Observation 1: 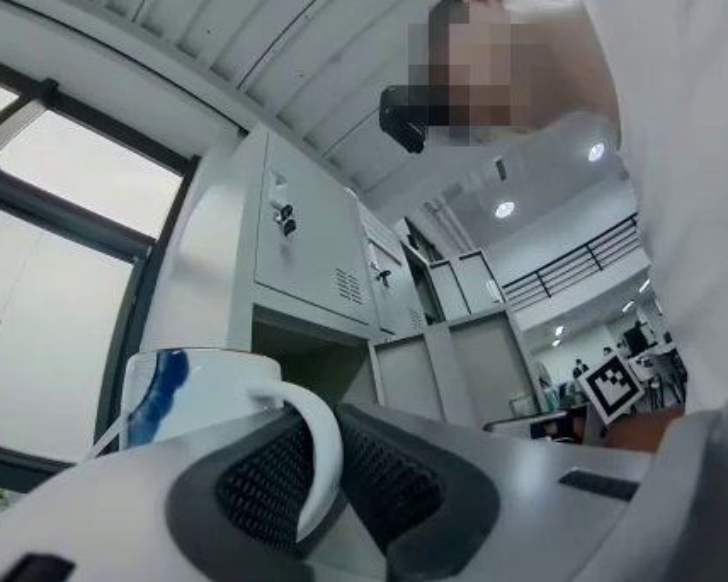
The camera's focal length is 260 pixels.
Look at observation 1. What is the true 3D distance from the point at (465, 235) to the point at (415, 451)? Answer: about 6190 millimeters
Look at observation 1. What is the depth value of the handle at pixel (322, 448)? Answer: about 93 millimeters
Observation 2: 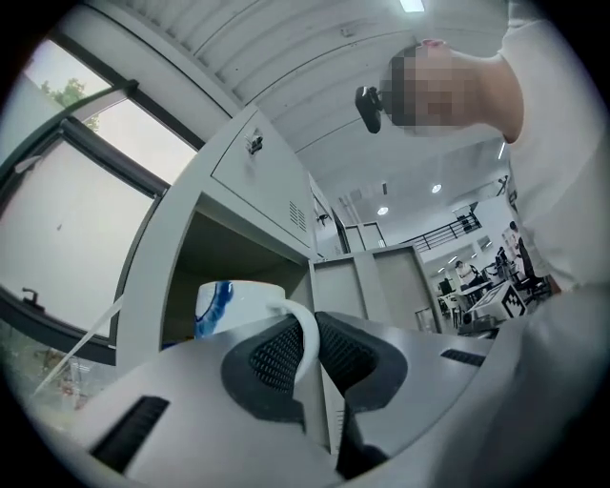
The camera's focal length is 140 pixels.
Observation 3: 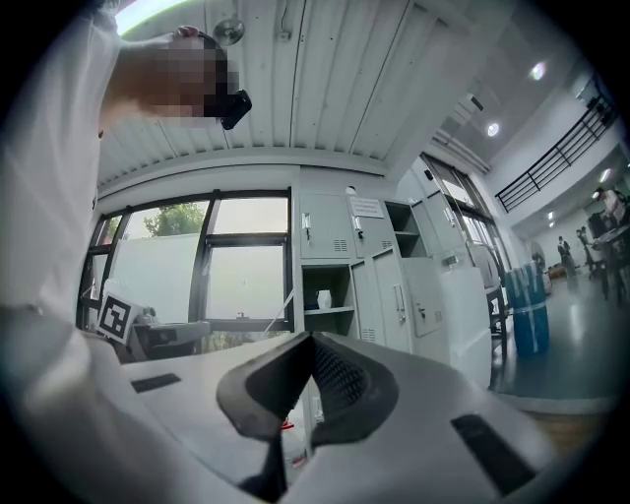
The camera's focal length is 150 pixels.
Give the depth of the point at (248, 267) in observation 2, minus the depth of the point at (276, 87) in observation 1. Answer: -840 millimeters
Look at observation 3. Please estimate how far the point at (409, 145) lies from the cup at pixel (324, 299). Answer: about 1900 millimeters
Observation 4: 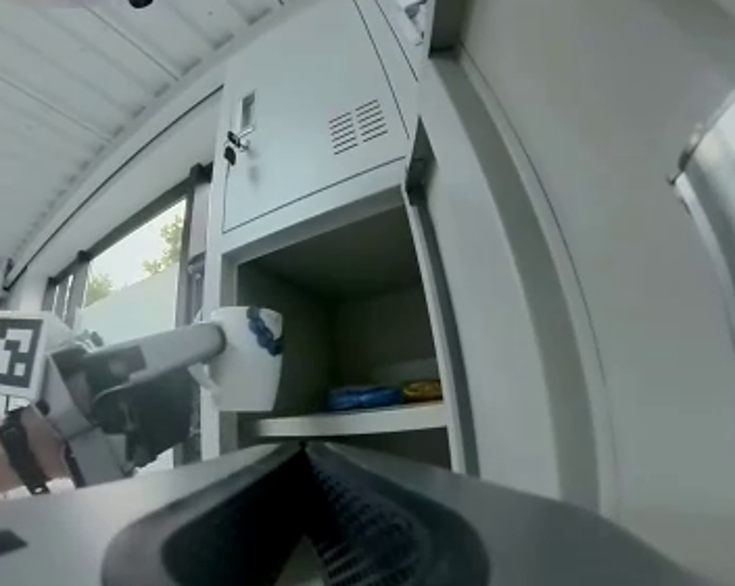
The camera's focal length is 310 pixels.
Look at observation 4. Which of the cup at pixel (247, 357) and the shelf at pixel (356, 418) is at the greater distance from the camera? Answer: the shelf
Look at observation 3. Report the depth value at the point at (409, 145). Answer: about 1297 millimeters
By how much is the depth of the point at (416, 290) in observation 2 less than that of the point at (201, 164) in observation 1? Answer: 775 millimeters
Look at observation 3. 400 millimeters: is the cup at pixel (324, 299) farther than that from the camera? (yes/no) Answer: yes
